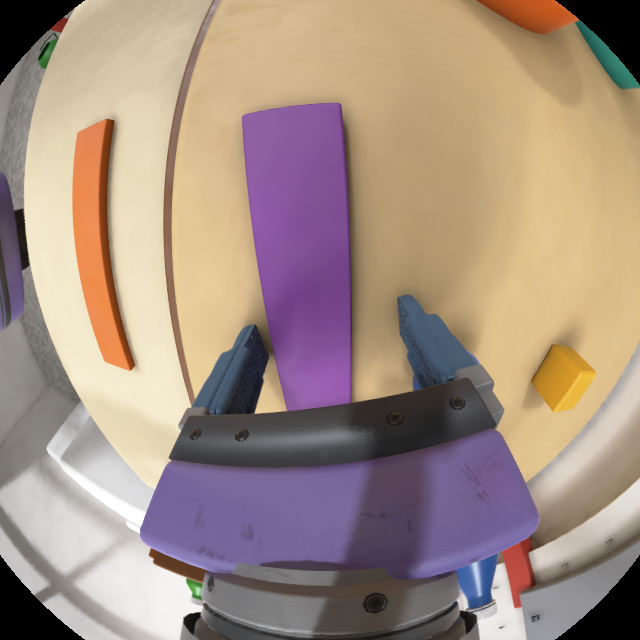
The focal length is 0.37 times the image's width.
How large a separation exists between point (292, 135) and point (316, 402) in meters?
0.17

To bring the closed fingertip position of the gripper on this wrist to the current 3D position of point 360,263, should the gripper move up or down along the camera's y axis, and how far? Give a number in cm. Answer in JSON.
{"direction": "up", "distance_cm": 3.8}

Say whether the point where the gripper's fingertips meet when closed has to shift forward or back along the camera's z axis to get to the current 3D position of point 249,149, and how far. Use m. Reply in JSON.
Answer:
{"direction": "back", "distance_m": 0.060}

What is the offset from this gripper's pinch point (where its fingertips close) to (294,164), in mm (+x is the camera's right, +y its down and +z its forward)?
(-18, -80, -56)

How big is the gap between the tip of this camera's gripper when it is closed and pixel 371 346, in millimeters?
32

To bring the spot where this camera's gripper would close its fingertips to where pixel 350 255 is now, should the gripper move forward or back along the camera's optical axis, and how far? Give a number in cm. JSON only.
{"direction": "back", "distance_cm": 3.4}

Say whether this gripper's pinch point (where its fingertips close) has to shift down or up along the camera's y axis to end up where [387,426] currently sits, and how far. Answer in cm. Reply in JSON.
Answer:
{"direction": "down", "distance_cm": 2.1}

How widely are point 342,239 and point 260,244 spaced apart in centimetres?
4.2

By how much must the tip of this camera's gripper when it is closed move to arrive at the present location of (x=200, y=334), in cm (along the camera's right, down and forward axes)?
(-9.2, 0.5, 0.5)

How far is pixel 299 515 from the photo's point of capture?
38 mm

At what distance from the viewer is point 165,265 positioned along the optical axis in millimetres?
155

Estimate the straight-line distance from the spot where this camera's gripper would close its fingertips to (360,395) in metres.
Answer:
0.07

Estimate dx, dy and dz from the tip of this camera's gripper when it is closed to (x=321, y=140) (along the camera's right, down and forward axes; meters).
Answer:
(-0.005, -0.091, -0.062)

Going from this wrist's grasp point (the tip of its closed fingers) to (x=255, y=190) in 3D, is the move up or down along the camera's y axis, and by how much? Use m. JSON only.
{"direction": "up", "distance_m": 0.070}

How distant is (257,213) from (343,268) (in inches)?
2.07

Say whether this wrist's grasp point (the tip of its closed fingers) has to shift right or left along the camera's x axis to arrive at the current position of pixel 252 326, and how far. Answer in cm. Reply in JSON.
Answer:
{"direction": "left", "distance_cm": 4.9}

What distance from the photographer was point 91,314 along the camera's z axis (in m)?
0.17

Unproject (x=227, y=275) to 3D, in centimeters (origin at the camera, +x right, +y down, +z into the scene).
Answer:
(-5.7, -2.7, 13.7)

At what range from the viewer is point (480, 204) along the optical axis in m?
0.11

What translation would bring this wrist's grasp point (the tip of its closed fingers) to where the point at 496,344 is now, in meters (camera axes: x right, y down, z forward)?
(0.138, 0.014, 0.004)
